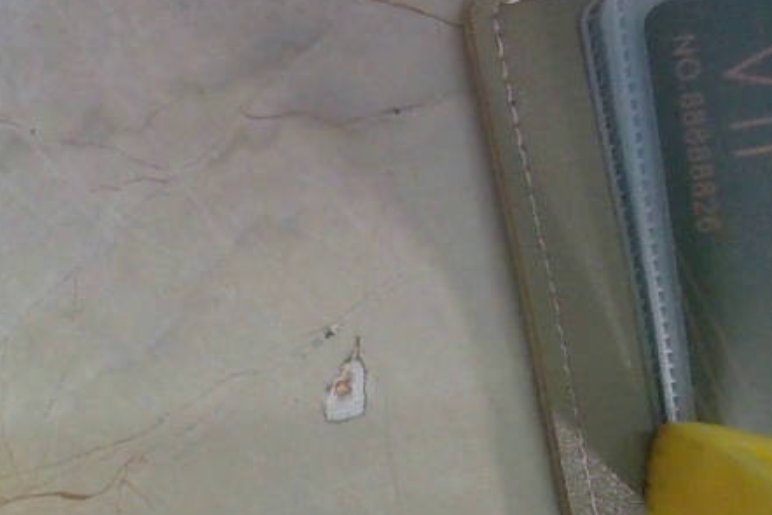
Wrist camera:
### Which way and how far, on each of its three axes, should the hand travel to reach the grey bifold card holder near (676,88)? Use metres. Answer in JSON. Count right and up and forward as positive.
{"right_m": 0.047, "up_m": 0.048, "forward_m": 0.016}

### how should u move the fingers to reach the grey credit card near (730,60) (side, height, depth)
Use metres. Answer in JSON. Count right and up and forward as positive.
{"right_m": 0.053, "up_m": 0.051, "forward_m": 0.016}

